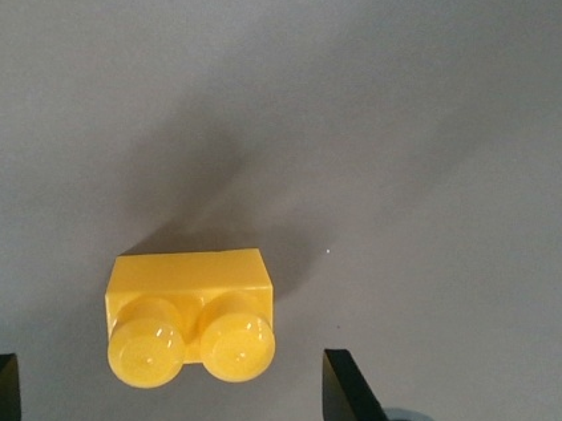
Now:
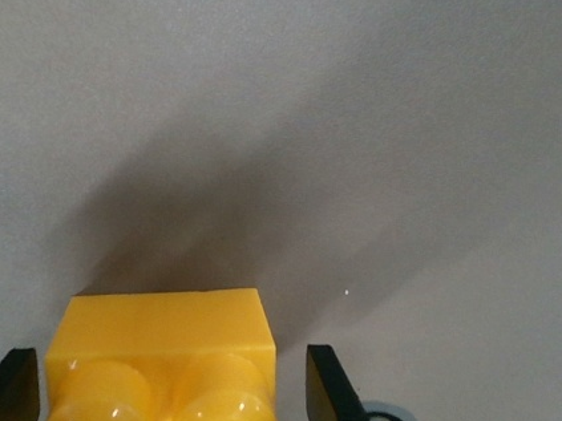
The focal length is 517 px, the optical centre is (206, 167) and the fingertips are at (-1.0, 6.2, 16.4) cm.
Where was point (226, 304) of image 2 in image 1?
[235, 259]
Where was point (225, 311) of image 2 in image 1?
[234, 264]
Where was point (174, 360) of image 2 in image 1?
[198, 296]
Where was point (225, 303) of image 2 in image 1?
[234, 258]
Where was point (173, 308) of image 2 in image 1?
[195, 262]
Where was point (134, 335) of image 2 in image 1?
[168, 280]
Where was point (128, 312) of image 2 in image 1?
[161, 266]
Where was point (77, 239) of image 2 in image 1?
[120, 212]
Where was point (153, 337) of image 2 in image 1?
[182, 282]
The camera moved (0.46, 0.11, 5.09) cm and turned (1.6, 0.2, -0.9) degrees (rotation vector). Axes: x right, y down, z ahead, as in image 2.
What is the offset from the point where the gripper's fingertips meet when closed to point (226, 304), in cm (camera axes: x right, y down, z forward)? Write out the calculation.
Same point in image 1: (235, 259)
Lens distortion: small
With the camera's turn undone = (235, 259) rotated by (-1.6, -0.2, 0.9) degrees = (232, 274)
Shift in y = 274 - 304 = -30 px
Pixels from centre = 274 - 167 = 107 px
Depth = (focal length × move down - pixels from centre × move ahead) / shift = (517 × 0.11 - 107 × 5.09) / (-30) = (56.87 - 544.63) / (-30) = -487.76 / (-30) = 16.3 cm
Right of the camera = (x - centre x) × depth / focal length = (226 - 206) × 16.3 / 517 = 0.6 cm
Down from the camera = (y - centre y) × depth / focal length = (304 - 167) × 16.3 / 517 = 4.3 cm
From the fingertips = (right, down, depth) - fingertips = (0.6, 4.3, 16.3) - (-1.0, 6.2, 16.4) = (1.6, -1.9, -0.1) cm
Is that point where the fingertips would close? no
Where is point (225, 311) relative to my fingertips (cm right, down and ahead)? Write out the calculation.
Same point in image 1: (234, 264)
Lens distortion: small
With the camera's turn undone = (234, 264) rotated by (-1.6, -0.2, 0.9) degrees = (231, 279)
Shift in y = 279 - 311 = -32 px
Pixels from centre = 279 - 167 = 112 px
Depth = (focal length × move down - pixels from centre × move ahead) / shift = (517 × 0.11 - 112 × 5.09) / (-32) = (56.87 - 570.08) / (-32) = -513.21 / (-32) = 16.0 cm
Right of the camera = (x - centre x) × depth / focal length = (225 - 206) × 16.0 / 517 = 0.6 cm
Down from the camera = (y - centre y) × depth / focal length = (311 - 167) × 16.0 / 517 = 4.5 cm
From the fingertips = (right, down, depth) - fingertips = (0.6, 4.5, 16.0) - (-1.0, 6.2, 16.4) = (1.6, -1.7, -0.4) cm
Is that point where the fingertips would close? maybe
